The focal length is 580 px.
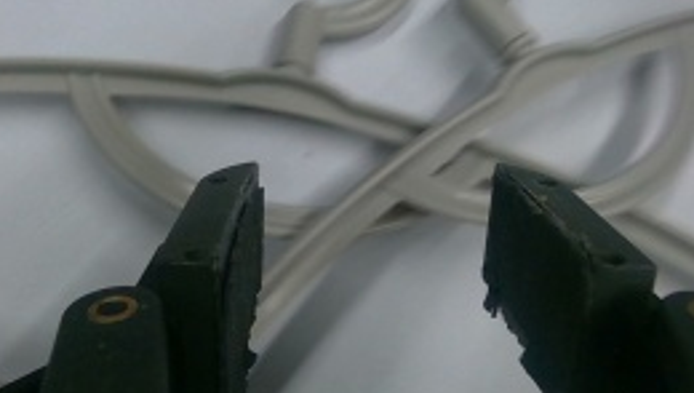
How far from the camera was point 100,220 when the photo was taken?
0.162 metres

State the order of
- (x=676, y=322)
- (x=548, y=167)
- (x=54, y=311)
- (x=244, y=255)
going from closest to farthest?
(x=676, y=322) < (x=244, y=255) < (x=54, y=311) < (x=548, y=167)

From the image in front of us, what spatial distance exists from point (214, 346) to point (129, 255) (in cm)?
9.6

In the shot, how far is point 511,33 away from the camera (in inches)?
7.99

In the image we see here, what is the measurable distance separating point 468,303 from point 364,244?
0.110ft

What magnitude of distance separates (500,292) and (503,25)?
13.4 cm

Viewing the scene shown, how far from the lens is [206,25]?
0.627 ft

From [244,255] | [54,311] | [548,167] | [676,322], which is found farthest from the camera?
[548,167]

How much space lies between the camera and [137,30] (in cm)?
18.7

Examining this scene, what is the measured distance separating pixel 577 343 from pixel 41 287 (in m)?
0.137

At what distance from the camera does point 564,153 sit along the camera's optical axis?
187 millimetres

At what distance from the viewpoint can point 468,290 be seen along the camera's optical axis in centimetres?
16.7

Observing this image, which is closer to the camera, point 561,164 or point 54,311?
point 54,311

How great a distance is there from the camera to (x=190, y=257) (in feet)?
0.242

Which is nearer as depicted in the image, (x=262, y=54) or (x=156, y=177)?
(x=156, y=177)

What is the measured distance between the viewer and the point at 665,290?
0.570ft

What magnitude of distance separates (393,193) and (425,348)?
0.043 m

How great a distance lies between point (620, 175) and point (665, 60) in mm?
53

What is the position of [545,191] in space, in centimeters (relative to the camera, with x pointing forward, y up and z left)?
(9.3, 0.1, -3.1)

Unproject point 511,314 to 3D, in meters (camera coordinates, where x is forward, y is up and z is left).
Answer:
(0.094, -0.019, -0.026)

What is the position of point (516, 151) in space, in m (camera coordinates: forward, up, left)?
(0.184, 0.014, -0.053)

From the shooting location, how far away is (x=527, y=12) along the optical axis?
0.208m
